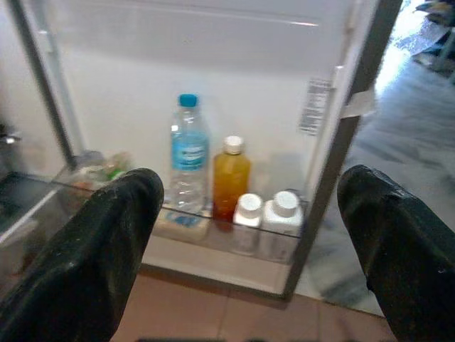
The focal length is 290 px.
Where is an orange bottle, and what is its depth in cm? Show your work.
Location: (229, 179)
Edges: (212, 179), (249, 179)
Apparent size = 249 - 212 = 37 px
Actual size ≈ 6.3 cm
Distance = focal length × actual size / apparent size = 290 × 6.3 / 37 = 49.4 cm
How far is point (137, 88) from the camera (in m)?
0.499
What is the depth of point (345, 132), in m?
0.458
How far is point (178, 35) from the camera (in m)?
0.431
